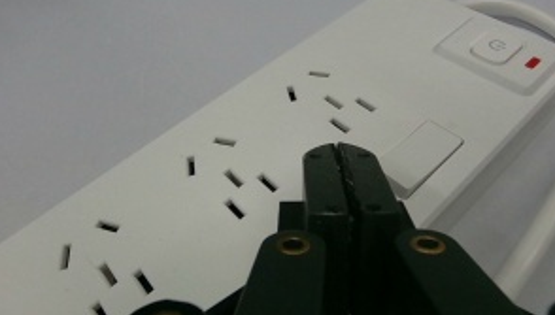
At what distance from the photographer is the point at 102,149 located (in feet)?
0.578

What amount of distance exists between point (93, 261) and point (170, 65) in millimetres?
116

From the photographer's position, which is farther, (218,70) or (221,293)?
(218,70)

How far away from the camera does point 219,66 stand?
0.653 feet

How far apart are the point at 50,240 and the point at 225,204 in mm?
52

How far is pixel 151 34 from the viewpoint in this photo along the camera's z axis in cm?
22.4

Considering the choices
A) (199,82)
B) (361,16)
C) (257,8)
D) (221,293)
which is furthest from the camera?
(257,8)

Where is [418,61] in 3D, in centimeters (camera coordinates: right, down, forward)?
(5.1, -3.5, 14.6)

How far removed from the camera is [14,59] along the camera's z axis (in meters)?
0.229

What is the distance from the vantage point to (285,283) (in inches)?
2.44

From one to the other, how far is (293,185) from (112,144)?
95mm

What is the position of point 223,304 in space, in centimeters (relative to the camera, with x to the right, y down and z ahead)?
(-0.9, 2.4, 6.9)

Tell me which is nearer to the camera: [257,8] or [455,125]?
[455,125]

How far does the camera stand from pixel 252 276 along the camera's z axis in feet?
0.210

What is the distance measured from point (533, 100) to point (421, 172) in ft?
0.160

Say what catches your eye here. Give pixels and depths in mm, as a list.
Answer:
- switch (493, 49): 141 mm

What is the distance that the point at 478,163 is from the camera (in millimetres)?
117

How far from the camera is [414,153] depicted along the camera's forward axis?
12.1cm
